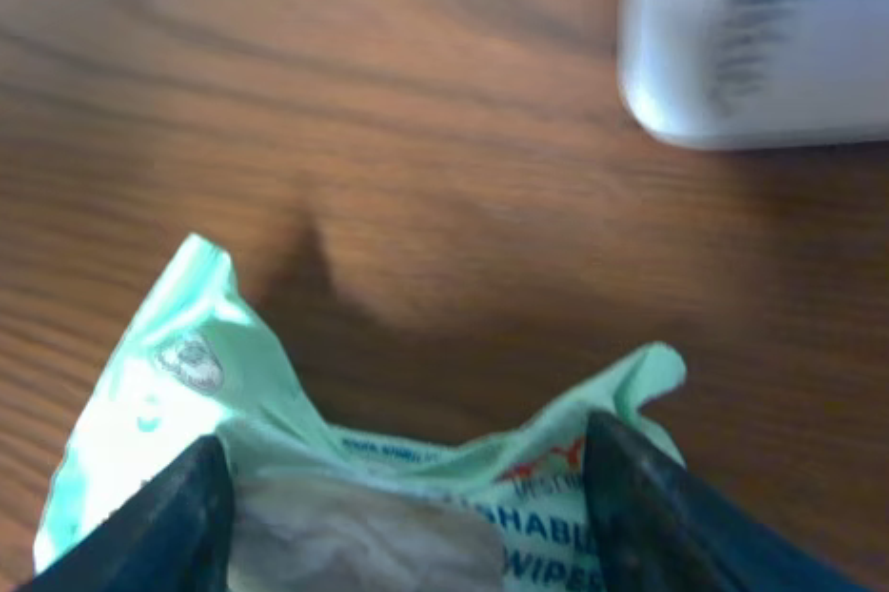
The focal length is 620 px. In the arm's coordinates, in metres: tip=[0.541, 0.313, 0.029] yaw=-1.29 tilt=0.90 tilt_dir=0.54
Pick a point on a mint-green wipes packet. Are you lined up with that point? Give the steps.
Mint-green wipes packet: at (358, 474)
Going straight down, the gripper lands at: (391, 481)
Error right in the picture ≈ -0.006 m
Error up in the picture ≈ 0.002 m
Picture right, in the arm's axes = (cos(yaw), sin(yaw)) = (cos(-1.29), sin(-1.29)) = (0.277, -0.961)
Picture up, in the arm's axes = (-sin(yaw), cos(yaw)) = (0.961, 0.277)
Move = error right × picture right + error up × picture up = -0.006 × (0.277, -0.961) + 0.002 × (0.961, 0.277) = (0.000, 0.006) m
Target = tip + move = (0.541, 0.313) + (0.000, 0.006) = (0.541, 0.319) m
Distance to move = √(0.000² + 0.006²) = 0.006 m
Lined up (within 0.02 m)? 0.006 < 0.02, so yes
